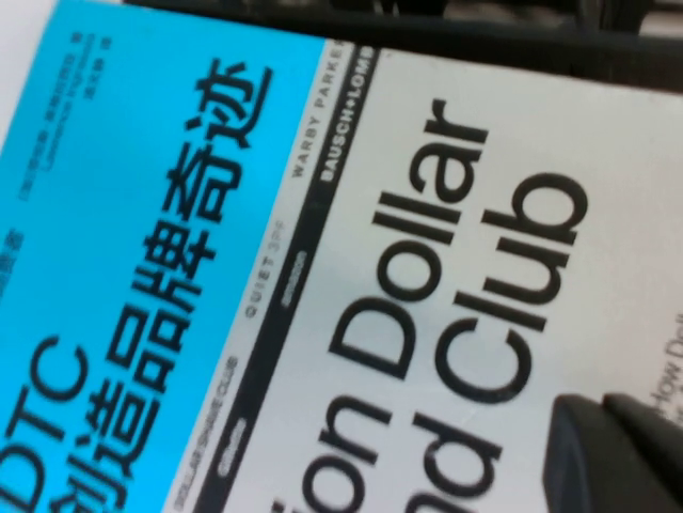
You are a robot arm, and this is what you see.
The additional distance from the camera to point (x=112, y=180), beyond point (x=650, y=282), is 0.063m.
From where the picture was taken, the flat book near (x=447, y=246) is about 0.164m away.
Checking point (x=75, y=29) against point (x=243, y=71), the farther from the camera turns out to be point (x=75, y=29).
